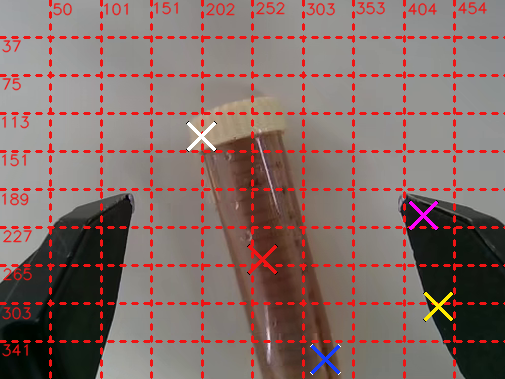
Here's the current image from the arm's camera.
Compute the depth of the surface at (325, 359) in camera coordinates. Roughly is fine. 0.13 m
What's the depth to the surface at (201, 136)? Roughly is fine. 0.13 m
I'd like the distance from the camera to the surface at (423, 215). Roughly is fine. 0.09 m
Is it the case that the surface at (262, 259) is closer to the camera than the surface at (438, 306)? no
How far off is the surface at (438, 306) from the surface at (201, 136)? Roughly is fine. 0.08 m
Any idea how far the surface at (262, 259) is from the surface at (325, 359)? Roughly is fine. 0.04 m
